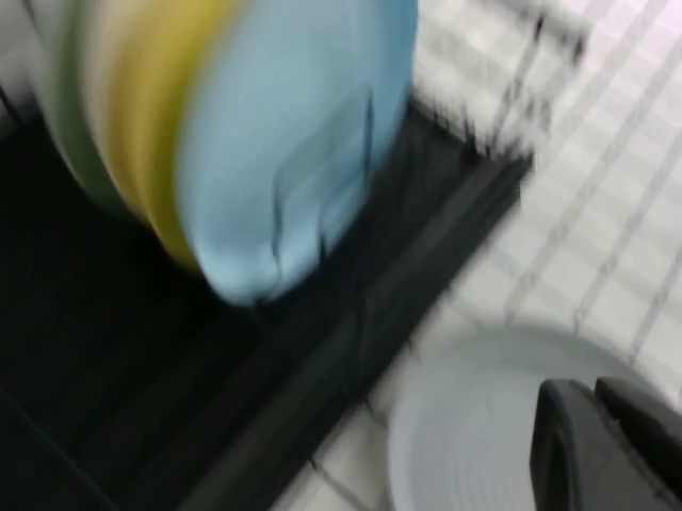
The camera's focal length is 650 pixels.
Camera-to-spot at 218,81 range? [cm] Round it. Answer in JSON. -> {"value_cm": 28}
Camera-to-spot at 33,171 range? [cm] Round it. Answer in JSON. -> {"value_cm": 46}
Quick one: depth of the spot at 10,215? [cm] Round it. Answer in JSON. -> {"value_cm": 44}
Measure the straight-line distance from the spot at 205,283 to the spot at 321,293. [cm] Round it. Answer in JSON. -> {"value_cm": 8}
